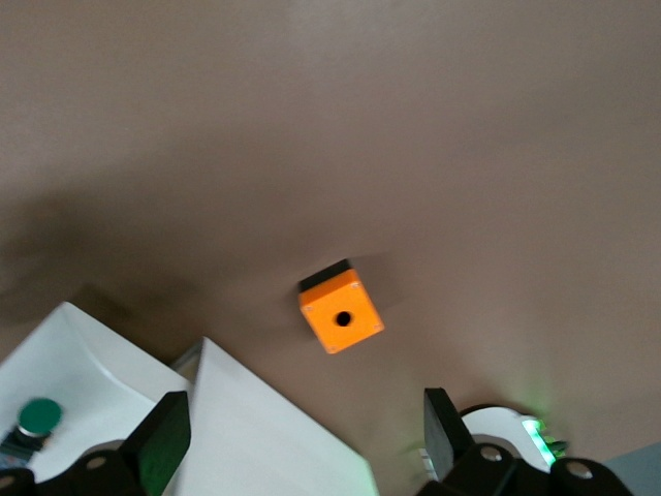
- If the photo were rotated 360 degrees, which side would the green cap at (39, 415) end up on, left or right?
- Left.
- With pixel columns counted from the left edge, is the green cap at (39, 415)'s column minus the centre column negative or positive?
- Negative.
